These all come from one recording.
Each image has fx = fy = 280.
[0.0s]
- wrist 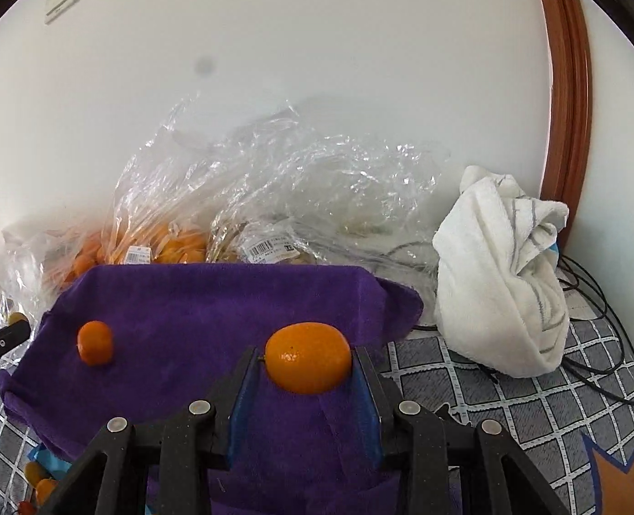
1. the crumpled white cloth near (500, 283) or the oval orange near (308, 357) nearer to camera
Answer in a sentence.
Weighing the crumpled white cloth near (500, 283) against the oval orange near (308, 357) for camera distance, the nearer is the oval orange.
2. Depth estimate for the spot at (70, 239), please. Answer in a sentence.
From the lens, the spot at (70, 239) is about 31 cm away.
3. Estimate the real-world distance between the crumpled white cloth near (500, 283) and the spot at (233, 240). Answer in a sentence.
The distance of the crumpled white cloth near (500, 283) from the spot at (233, 240) is about 25 cm.
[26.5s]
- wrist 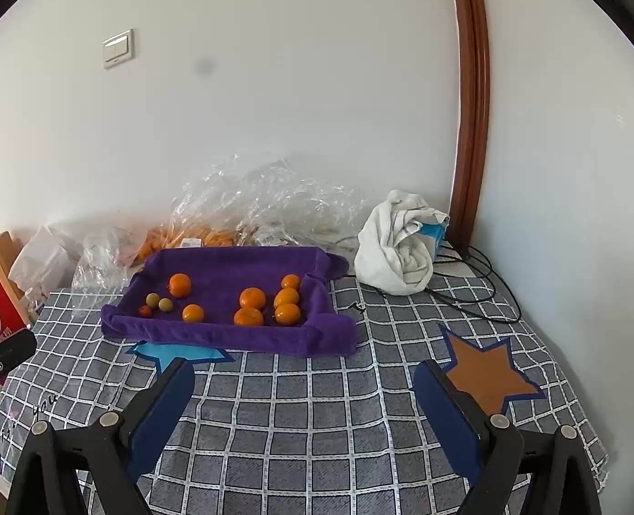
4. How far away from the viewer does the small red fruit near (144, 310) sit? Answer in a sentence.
Relative to the camera, the small red fruit near (144, 310) sits at a depth of 39 cm.
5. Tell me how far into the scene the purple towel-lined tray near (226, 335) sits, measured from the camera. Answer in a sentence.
In this image, the depth of the purple towel-lined tray near (226, 335) is roughly 35 cm.
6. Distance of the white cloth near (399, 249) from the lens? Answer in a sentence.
Looking through the camera, the white cloth near (399, 249) is about 46 cm away.
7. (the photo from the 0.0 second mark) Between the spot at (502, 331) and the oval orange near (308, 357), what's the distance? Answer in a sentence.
Going straight from the spot at (502, 331) to the oval orange near (308, 357) covers 14 cm.
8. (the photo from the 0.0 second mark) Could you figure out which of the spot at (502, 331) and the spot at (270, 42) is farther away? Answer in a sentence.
Ranking the spot at (502, 331) and the spot at (270, 42) by depth, the farther comes out as the spot at (270, 42).
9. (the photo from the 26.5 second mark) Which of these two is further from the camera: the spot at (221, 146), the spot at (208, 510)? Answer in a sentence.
Of the spot at (221, 146) and the spot at (208, 510), the more remote from the camera is the spot at (221, 146).
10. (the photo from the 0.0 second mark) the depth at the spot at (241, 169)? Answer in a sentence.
The spot at (241, 169) has a depth from the camera of 32 cm.
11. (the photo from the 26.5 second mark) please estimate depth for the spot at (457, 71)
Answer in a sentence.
The distance from the camera to the spot at (457, 71) is 49 cm.
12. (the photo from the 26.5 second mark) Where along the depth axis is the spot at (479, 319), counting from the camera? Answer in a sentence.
From the lens, the spot at (479, 319) is about 39 cm away.
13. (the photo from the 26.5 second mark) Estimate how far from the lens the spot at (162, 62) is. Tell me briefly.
The depth of the spot at (162, 62) is 44 cm.
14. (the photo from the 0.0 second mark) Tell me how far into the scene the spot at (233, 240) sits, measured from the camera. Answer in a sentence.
From where the picture was taken, the spot at (233, 240) is about 29 cm away.
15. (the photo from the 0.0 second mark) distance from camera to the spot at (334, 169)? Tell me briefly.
The scene depth at the spot at (334, 169) is 29 cm.
